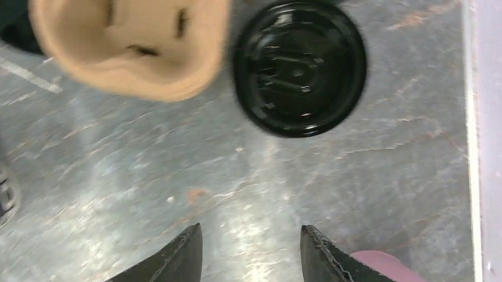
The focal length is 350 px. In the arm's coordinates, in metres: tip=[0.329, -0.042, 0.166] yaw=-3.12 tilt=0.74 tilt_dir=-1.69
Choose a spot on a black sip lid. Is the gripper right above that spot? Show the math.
Black sip lid: pixel (300, 60)
Going straight down, the gripper lands at: (229, 184)
Offset right in the image: about 0.045 m
Offset up in the image: about 0.092 m
Image right, in the arm's axes = (cos(yaw), sin(yaw)) = (cos(-3.12), sin(-3.12)) = (-1.000, -0.022)
Image up, in the arm's axes = (-sin(yaw), cos(yaw)) = (0.022, -1.000)
Move = offset right * image right + offset up * image up = 0.045 * (-1.000, -0.022) + 0.092 * (0.022, -1.000) = (-0.043, -0.093) m
Goal = tip + move = (0.329, -0.042) + (-0.043, -0.093) = (0.286, -0.135) m
Length of the move = sqrt((-0.043)^2 + (-0.093)^2) = 0.102 m
Lined up (within 0.02 m)? 0.102 >= 0.02, so no
